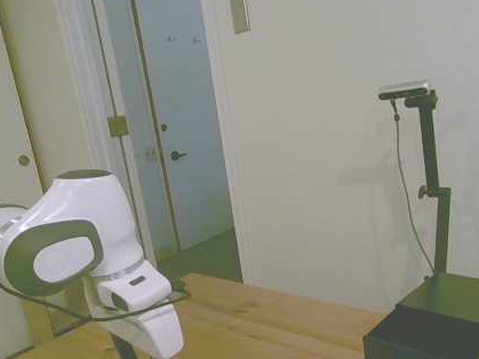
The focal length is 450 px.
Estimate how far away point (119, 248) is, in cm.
58.7
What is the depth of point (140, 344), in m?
0.63
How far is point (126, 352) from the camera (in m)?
0.71
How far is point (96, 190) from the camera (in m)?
0.56
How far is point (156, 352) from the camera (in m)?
0.60
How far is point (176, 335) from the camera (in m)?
0.60
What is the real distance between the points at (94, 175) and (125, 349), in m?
0.30
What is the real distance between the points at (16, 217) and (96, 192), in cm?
9.5
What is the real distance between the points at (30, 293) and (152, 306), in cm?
14.5
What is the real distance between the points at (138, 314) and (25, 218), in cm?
17.6
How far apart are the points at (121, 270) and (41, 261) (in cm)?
11.1
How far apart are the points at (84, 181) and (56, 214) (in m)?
0.05
